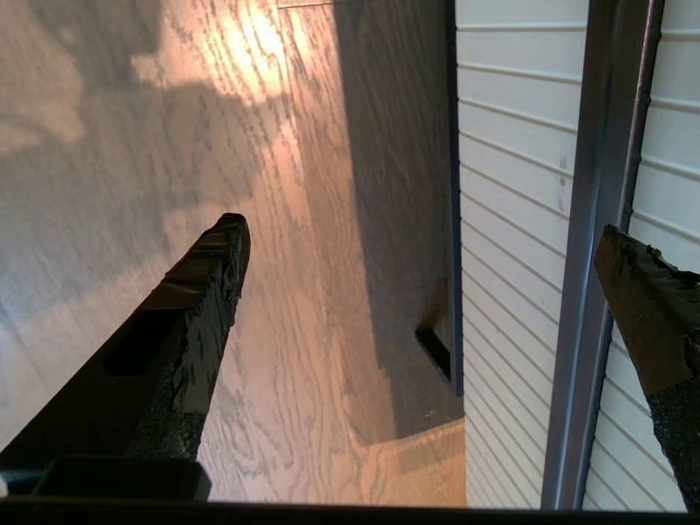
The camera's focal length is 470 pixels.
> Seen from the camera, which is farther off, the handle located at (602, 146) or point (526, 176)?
Point (526, 176)
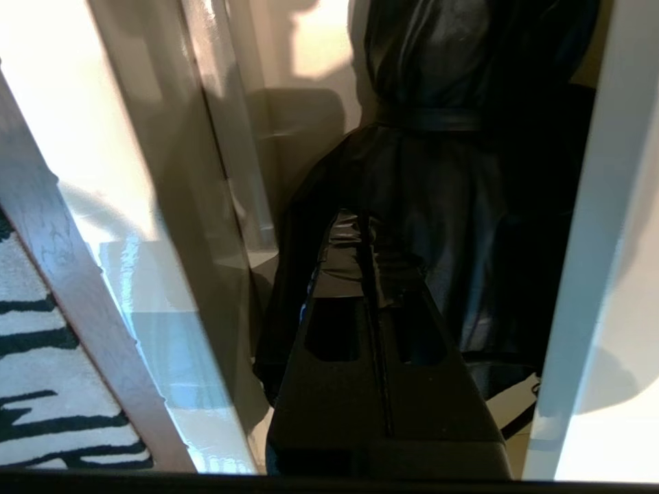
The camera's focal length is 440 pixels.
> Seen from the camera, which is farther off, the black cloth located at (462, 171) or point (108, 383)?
Point (108, 383)
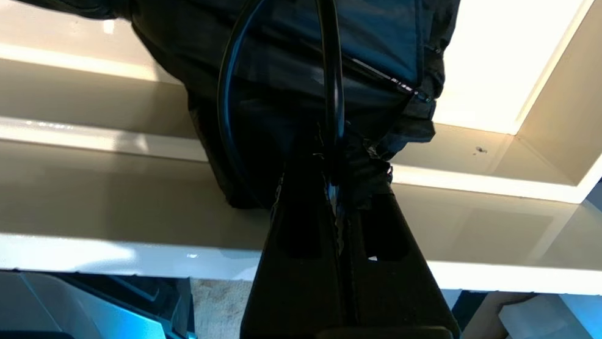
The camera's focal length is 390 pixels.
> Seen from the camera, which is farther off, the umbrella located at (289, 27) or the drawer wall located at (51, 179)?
The drawer wall
